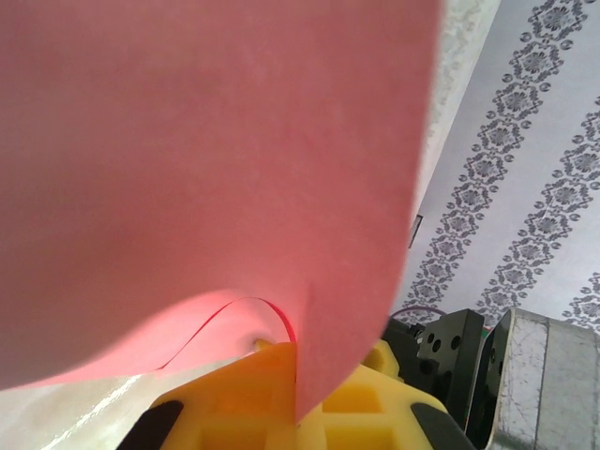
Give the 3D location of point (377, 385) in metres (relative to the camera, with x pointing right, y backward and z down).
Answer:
(0.016, -0.070, 0.030)

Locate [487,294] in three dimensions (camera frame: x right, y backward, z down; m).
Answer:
(0.397, -0.749, 0.136)

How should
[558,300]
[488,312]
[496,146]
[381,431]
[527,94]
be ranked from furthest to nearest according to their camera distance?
[488,312], [558,300], [496,146], [527,94], [381,431]

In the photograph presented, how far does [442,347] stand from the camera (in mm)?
155

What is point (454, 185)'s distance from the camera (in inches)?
27.43

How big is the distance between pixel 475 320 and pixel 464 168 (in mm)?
598

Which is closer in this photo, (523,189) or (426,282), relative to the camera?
(523,189)

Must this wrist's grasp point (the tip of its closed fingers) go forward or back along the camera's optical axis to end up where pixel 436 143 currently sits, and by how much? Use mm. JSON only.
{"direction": "forward", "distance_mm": 400}

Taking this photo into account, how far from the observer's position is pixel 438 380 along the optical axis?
146mm

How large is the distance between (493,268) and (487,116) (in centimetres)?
29.4

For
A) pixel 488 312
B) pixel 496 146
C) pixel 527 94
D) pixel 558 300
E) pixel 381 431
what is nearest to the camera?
pixel 381 431

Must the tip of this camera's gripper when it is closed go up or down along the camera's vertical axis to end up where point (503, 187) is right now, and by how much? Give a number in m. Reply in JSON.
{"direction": "up", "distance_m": 0.106}

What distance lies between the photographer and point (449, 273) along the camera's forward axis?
77.3 cm

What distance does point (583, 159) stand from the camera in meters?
0.582

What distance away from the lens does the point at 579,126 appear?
0.568 meters

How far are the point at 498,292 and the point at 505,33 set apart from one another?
47.3cm

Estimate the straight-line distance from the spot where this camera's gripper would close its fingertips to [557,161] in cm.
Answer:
68.2

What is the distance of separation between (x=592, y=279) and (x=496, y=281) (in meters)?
0.151

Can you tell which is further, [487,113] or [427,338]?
[487,113]

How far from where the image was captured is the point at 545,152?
604 mm

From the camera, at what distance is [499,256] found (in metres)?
0.707

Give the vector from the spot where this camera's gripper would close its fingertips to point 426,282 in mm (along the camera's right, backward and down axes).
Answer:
(290, -717, 86)

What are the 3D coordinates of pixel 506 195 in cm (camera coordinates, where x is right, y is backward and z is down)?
(38.3, -65.9, -5.9)

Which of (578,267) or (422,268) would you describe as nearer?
(578,267)

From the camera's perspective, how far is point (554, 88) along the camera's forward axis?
0.566m

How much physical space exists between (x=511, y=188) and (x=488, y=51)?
0.774ft

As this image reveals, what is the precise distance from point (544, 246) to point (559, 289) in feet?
0.299
